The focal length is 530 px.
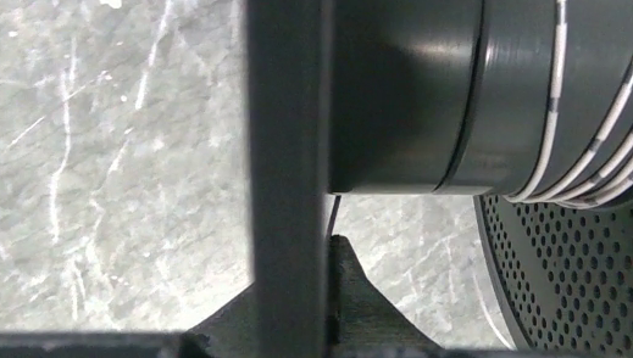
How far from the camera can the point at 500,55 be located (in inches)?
3.27

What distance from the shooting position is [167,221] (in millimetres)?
362

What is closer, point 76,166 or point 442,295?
point 76,166

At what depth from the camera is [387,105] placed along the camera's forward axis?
87mm

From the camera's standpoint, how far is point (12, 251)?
35.5 cm

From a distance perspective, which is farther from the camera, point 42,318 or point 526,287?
point 42,318

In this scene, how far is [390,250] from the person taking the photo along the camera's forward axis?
0.38m

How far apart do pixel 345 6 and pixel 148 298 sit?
12.94 inches

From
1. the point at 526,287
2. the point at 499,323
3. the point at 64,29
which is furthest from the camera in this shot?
the point at 499,323

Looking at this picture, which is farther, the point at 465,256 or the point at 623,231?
the point at 465,256

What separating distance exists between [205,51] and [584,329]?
29.2 centimetres

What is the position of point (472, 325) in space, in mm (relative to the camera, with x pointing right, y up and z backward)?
(119, -112, -394)

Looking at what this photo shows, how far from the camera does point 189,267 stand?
1.206 ft

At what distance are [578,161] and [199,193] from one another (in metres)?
0.30

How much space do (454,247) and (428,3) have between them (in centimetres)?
32.3

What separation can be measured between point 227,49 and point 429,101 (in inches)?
11.10

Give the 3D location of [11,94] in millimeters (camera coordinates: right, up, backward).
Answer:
(-192, 53, -341)

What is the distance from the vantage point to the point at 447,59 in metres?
0.08

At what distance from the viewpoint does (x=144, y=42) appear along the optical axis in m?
0.34

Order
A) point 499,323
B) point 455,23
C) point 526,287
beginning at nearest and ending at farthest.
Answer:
1. point 455,23
2. point 526,287
3. point 499,323

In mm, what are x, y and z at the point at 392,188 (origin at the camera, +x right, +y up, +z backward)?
(15, -2, -102)

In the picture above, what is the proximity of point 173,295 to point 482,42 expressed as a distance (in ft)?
1.08

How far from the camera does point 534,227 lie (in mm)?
141
